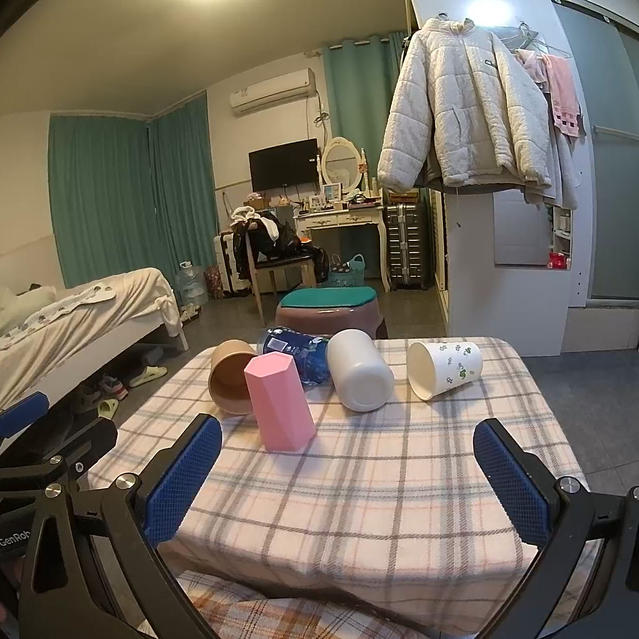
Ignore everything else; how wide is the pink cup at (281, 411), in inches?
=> 2 in
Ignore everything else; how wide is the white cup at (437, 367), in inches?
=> 2 in
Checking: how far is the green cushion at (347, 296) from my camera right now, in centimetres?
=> 94 cm
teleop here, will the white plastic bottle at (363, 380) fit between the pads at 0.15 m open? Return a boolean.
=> True
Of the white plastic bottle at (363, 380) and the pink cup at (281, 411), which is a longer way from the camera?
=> The white plastic bottle
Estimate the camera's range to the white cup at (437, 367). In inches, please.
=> 13 in
